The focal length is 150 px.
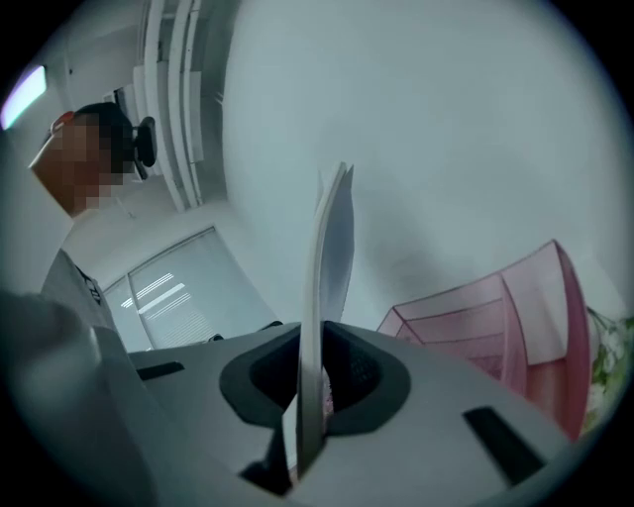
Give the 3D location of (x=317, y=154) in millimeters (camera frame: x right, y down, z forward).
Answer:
(0, -310, 436)

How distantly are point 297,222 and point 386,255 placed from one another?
0.433 meters

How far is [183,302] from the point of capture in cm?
103.6

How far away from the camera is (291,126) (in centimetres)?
43.6

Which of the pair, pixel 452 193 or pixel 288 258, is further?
pixel 288 258

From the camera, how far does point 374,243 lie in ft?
1.511

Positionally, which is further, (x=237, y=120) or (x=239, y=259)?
(x=239, y=259)

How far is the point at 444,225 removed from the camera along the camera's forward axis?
0.290 m

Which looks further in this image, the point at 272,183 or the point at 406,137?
the point at 272,183

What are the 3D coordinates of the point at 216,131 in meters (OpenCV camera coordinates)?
(-0.977, -1.157, 1.049)

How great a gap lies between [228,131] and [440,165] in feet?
4.058

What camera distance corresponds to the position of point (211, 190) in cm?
147.3

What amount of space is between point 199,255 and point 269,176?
3.697 ft

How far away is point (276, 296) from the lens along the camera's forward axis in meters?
1.327

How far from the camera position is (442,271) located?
334mm

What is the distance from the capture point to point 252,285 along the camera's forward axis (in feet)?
4.262

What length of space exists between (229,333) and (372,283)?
126.1cm
